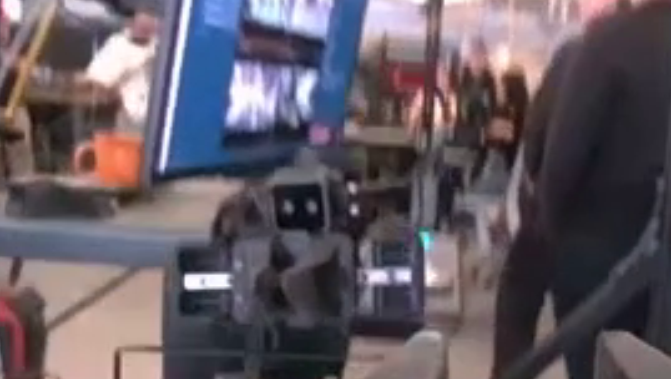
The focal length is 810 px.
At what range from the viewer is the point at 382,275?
609 mm

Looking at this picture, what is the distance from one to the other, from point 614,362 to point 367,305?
0.52 metres

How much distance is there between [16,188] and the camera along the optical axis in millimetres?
1316

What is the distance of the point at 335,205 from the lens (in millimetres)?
632

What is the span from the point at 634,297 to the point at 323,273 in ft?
1.23

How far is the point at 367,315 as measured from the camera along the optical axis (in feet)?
1.98

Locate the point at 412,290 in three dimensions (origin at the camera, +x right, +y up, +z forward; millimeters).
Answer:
(59, -76, 600)

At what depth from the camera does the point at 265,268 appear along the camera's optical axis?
593 millimetres

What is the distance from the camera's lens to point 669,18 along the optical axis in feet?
5.46

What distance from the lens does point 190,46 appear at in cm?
106.6

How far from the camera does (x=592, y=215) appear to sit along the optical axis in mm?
1771

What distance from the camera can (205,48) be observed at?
1101 mm

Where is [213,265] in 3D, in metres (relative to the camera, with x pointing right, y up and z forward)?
(-0.089, -0.058, 0.623)

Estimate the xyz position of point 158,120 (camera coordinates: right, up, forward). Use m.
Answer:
(-0.213, 0.084, 1.046)
